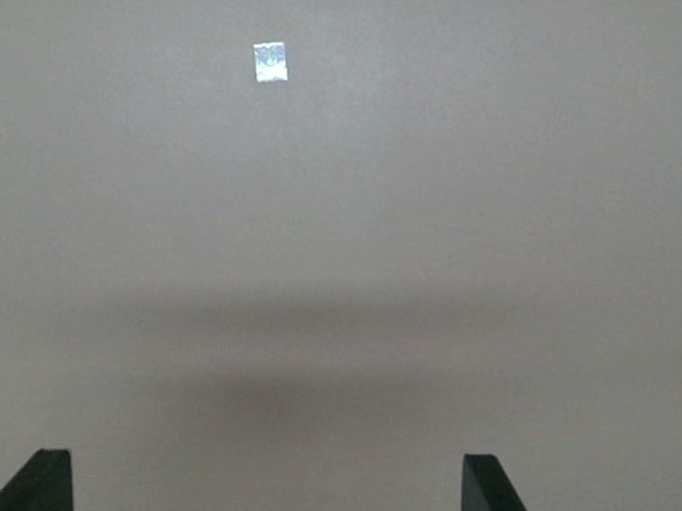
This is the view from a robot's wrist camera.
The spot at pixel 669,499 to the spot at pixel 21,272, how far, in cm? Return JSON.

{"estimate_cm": 56.8}

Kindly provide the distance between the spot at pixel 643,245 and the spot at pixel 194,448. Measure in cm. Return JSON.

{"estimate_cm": 40.2}

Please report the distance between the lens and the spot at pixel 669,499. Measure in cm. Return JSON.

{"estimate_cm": 57.6}

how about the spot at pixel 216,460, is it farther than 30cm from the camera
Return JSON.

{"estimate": true}

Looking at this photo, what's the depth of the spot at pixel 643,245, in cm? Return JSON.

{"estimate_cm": 54.1}

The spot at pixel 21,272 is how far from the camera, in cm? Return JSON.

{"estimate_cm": 52.5}

